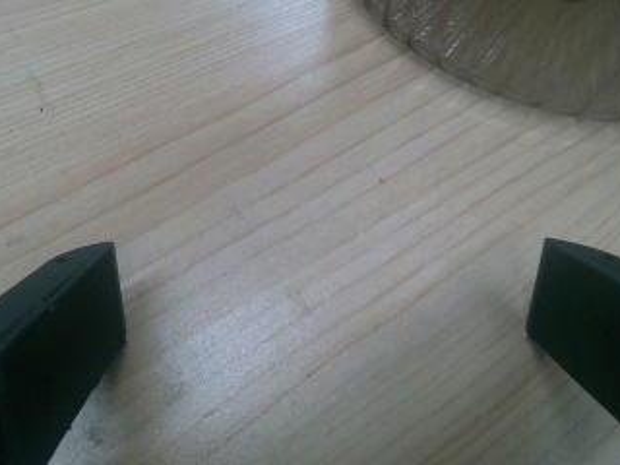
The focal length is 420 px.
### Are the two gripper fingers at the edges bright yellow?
No, they are dark, almost black.

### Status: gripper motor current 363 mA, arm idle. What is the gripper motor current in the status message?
The gripper motor current is 363 mA.

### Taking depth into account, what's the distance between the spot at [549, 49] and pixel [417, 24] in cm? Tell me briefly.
Roughly 3.9 cm.

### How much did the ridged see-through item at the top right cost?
I can't tell its price from the photo.

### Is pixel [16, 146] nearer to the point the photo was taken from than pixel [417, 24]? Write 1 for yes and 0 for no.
1

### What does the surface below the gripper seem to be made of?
Pale wood

